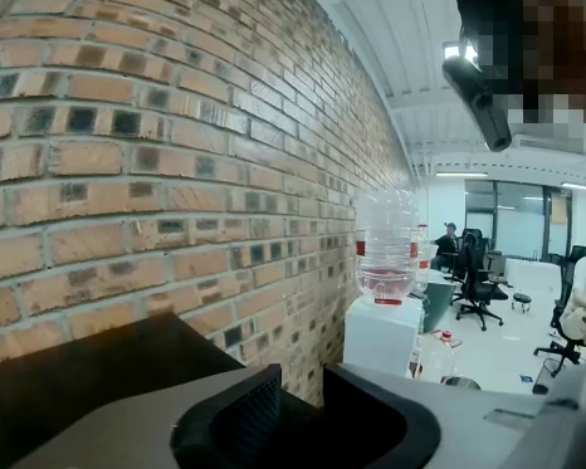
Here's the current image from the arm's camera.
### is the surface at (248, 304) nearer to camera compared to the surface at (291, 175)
yes

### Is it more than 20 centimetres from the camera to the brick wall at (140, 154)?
yes

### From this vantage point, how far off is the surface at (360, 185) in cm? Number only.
102

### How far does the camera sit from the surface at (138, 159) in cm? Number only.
25

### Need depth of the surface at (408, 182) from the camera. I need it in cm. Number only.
304

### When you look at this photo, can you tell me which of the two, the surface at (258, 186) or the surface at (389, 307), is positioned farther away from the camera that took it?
surface at (389, 307)

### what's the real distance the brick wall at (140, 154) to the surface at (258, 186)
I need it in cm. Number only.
26

